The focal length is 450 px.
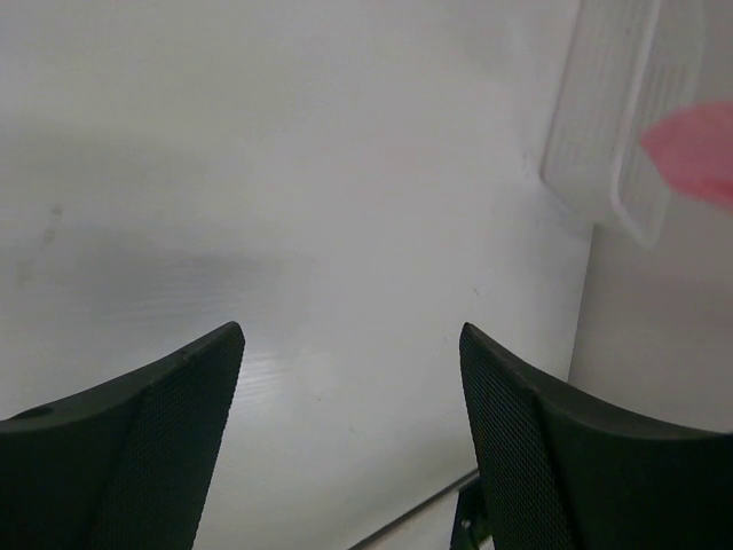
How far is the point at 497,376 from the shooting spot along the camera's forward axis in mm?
104

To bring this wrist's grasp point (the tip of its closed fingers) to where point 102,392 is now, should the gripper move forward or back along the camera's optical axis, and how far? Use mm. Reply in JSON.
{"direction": "back", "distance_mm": 61}

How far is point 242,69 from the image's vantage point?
27.2 centimetres

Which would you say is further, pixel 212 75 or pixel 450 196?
pixel 450 196

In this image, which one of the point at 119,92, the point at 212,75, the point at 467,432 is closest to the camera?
the point at 119,92

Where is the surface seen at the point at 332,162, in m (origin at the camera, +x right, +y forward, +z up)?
(-0.025, 0.335, 0.087)

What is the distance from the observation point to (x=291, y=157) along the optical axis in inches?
12.13

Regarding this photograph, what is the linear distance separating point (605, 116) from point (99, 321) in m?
0.570

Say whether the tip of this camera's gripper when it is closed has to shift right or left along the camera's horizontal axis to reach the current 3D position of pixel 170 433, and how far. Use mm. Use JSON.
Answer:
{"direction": "left", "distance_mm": 36}

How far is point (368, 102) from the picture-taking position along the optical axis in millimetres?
350

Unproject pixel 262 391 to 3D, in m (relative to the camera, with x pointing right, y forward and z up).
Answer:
(-0.075, 0.324, -0.081)

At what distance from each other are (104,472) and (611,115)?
2.020 ft

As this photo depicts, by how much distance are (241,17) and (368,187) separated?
5.89 inches

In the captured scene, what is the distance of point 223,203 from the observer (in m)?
0.278

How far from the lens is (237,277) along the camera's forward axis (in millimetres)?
294

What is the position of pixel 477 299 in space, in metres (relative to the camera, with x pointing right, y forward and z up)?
(0.128, 0.523, -0.024)

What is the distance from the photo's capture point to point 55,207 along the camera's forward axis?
0.709 feet

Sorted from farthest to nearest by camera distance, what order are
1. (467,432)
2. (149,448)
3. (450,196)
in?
(467,432), (450,196), (149,448)

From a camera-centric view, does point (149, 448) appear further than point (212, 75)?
No

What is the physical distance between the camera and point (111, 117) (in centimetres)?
22.6

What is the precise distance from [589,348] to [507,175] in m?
0.441

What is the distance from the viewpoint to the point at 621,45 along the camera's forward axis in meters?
0.513

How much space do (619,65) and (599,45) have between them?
41 mm

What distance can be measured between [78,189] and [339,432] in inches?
10.74

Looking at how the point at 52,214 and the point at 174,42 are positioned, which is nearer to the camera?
the point at 52,214

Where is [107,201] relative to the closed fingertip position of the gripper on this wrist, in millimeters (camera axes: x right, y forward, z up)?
(-129, 82, 57)

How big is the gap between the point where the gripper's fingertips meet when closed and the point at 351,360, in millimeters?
242
